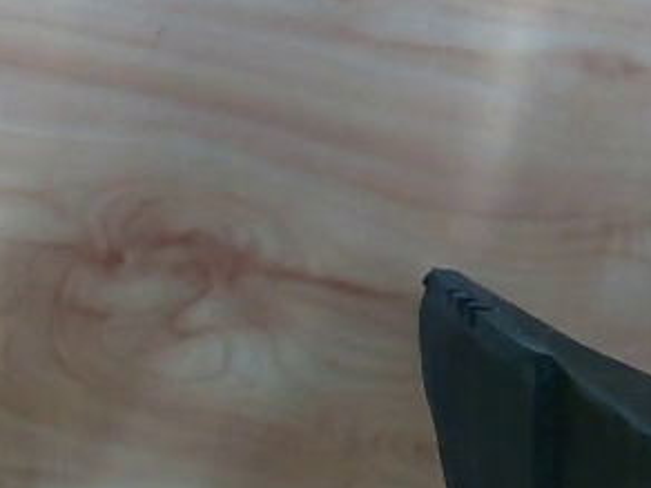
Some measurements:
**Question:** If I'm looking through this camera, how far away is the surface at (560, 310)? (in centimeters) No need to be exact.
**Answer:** Looks like 16 cm.

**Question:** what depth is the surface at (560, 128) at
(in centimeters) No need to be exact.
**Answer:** Maybe 16 cm.

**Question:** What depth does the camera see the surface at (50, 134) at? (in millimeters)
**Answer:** That's 161 mm.

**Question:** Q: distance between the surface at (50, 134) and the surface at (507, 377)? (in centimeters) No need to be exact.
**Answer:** Roughly 9 cm in a straight line.

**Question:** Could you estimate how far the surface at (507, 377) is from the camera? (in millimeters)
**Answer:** Maybe 117 mm.

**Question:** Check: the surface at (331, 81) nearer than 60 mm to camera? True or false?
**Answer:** false

